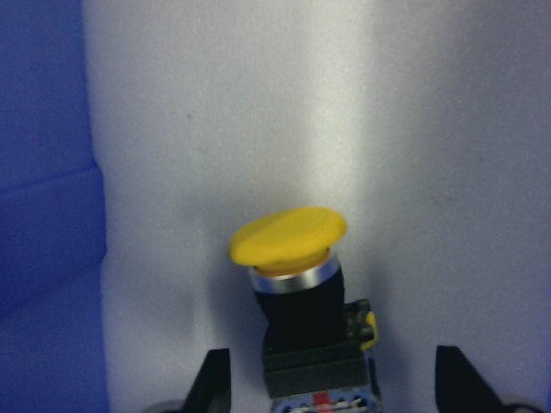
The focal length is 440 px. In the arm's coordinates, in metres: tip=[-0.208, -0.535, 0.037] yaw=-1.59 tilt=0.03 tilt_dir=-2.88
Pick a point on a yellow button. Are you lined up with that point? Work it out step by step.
Yellow button: at (285, 242)
Going straight down, the gripper lands at: (331, 366)
Gap right in the image ≈ -0.015 m
Gap up in the image ≈ 0.051 m
Image right, in the arm's axes = (cos(yaw), sin(yaw)) = (cos(-1.59), sin(-1.59)) = (-0.019, -1.000)
Image up, in the arm's axes = (-sin(yaw), cos(yaw)) = (1.000, -0.019)
Move = gap right * image right + gap up * image up = -0.015 * (-0.019, -1.000) + 0.051 * (1.000, -0.019) = (0.051, 0.014) m
Goal = tip + move = (-0.208, -0.535) + (0.051, 0.014) = (-0.157, -0.521) m
Distance to move = sqrt(0.051^2 + 0.014^2) = 0.053 m
Lined up (within 0.02 m)? 0.053 >= 0.02, so no
